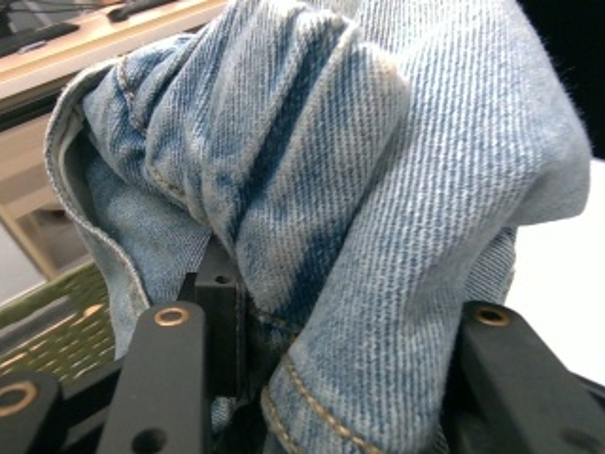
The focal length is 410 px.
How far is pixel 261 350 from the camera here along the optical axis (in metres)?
0.082

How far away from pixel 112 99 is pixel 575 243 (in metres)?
0.483

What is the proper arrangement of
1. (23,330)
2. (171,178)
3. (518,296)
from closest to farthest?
(171,178) → (23,330) → (518,296)

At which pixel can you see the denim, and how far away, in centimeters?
(392, 171), 6.5 centimeters

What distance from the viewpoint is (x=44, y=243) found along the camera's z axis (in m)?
1.476

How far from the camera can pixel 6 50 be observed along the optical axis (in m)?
1.219

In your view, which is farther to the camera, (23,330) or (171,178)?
(23,330)

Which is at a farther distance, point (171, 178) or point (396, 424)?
point (171, 178)

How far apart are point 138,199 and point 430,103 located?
0.244 ft

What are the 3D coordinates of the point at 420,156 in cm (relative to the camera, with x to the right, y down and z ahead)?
(1.8, -1.1, 6.4)

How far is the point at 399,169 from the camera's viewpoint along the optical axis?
0.065 m

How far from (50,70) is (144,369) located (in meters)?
1.327

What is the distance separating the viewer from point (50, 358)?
35.6cm

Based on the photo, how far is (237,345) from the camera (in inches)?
3.11

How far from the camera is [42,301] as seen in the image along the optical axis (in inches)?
13.18

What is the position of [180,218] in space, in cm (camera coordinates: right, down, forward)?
(-2.9, -0.2, 9.7)

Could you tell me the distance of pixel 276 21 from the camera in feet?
0.217

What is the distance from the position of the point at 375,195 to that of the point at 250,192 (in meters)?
0.023
